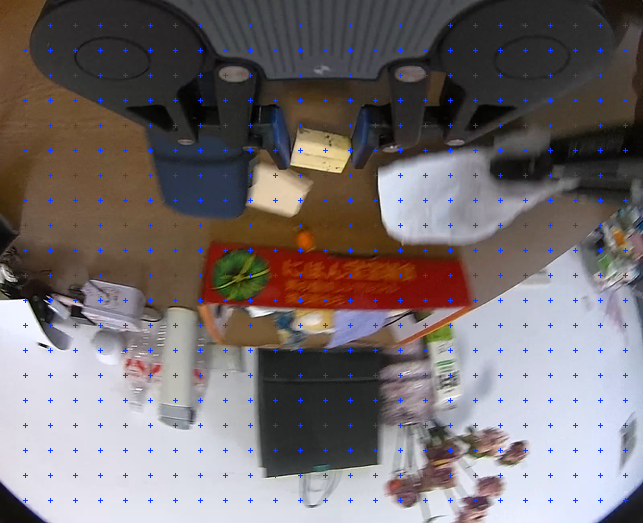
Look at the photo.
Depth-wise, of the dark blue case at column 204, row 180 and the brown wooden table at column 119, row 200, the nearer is the dark blue case.
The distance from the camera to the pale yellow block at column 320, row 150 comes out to 13.3 cm.
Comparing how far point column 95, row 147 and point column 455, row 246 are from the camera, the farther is point column 455, row 246.
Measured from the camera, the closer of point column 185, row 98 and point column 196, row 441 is point column 185, row 98.
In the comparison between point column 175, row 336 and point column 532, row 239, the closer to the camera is point column 532, row 239.
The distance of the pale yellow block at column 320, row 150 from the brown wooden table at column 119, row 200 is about 21.4 cm.
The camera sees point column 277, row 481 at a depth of 47.7 cm.
